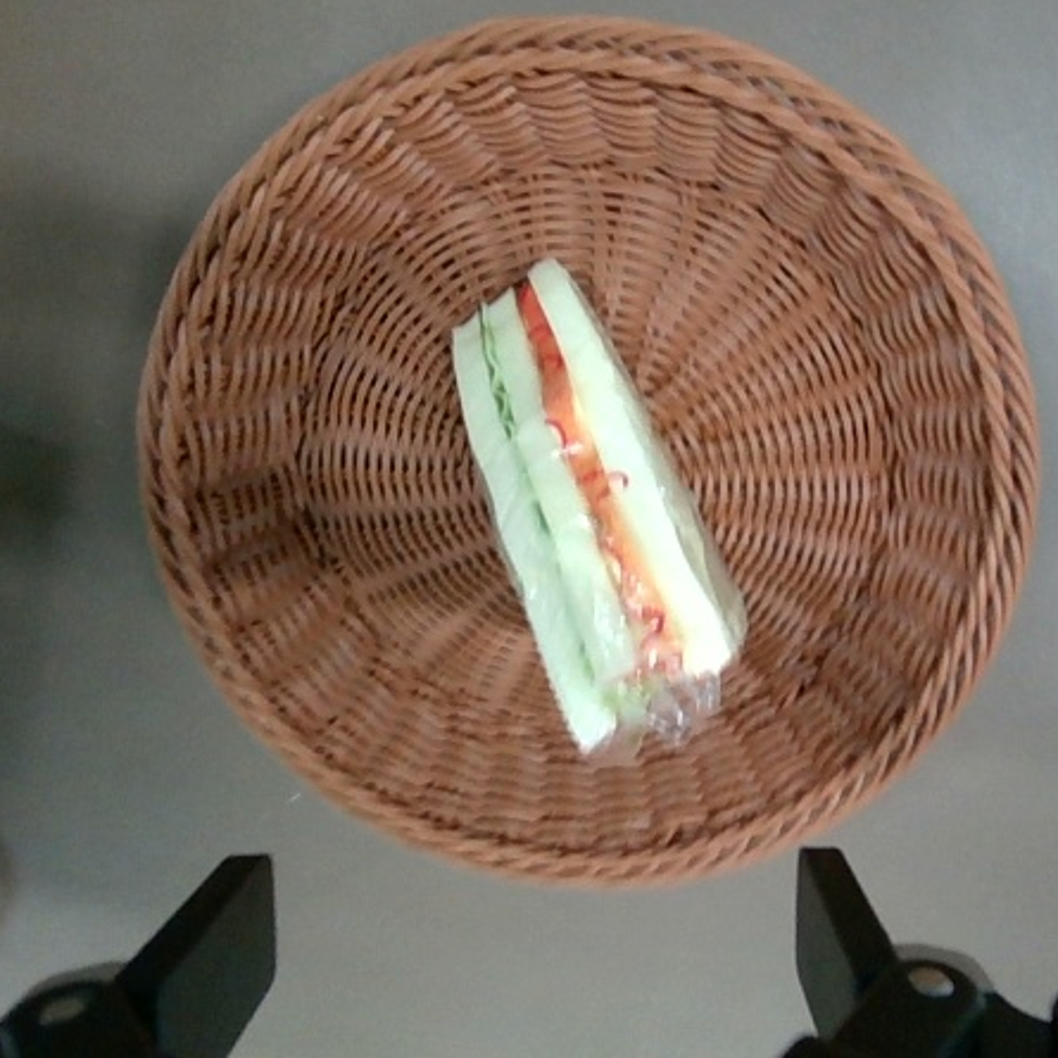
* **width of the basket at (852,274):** 28.8cm
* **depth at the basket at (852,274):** 31.3cm
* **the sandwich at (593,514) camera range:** 25.9cm
